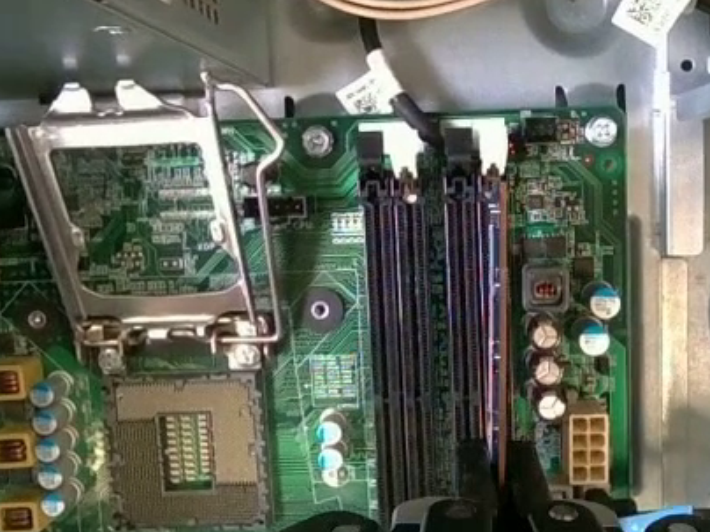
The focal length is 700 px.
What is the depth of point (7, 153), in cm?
17.5
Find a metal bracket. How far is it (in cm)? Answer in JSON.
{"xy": [677, 169], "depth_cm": 18.2}
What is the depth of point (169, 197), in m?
0.178
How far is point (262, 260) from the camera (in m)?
0.177
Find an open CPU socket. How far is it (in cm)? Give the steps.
Pixel: (187, 452)
Edges: (111, 457), (262, 449)
Apparent span = √((262 − 111)² + (457 − 449)²) = 151 px
Actual span ≈ 4.0 cm
Distance = focal length × actual span / apparent span = 700 × 4.0 / 151 = 18.5 cm
